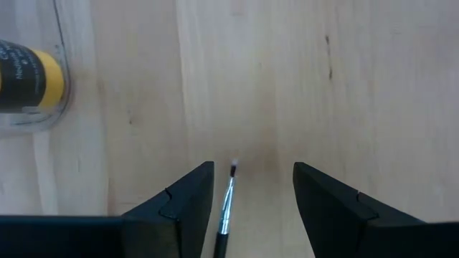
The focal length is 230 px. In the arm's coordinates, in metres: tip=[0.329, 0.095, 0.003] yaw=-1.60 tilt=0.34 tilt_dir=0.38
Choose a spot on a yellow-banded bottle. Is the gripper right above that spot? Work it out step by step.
Yellow-banded bottle: at (29, 77)
Where the gripper would land: (254, 167)
Error right in the picture ≈ -0.101 m
Error up in the picture ≈ 0.044 m
Picture right, in the arm's axes = (cos(yaw), sin(yaw)) = (cos(-1.60), sin(-1.60)) = (-0.029, -1.000)
Picture up, in the arm's axes = (-sin(yaw), cos(yaw)) = (1.000, -0.029)
Move = error right * picture right + error up * picture up = -0.101 * (-0.029, -1.000) + 0.044 * (1.000, -0.029) = (0.047, 0.100) m
Target = tip + move = (0.329, 0.095) + (0.047, 0.100) = (0.376, 0.195) m
Length of the move = sqrt(0.047^2 + 0.100^2) = 0.110 m
Lined up (within 0.02 m)? 0.110 >= 0.02, so no
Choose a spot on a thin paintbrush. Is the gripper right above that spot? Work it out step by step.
Thin paintbrush: at (227, 204)
Where the gripper would land: (254, 167)
Error right in the picture ≈ -0.013 m
Error up in the picture ≈ -0.020 m
Picture right, in the arm's axes = (cos(yaw), sin(yaw)) = (cos(-1.60), sin(-1.60)) = (-0.029, -1.000)
Picture up, in the arm's axes = (-sin(yaw), cos(yaw)) = (1.000, -0.029)
Move = error right * picture right + error up * picture up = -0.013 * (-0.029, -1.000) + (-0.020) * (1.000, -0.029) = (-0.020, 0.014) m
Target = tip + move = (0.329, 0.095) + (-0.020, 0.014) = (0.309, 0.109) m
Length of the move = sqrt((-0.020)^2 + 0.014^2) = 0.024 m
Lined up (within 0.02 m)? 0.024 >= 0.02, so no
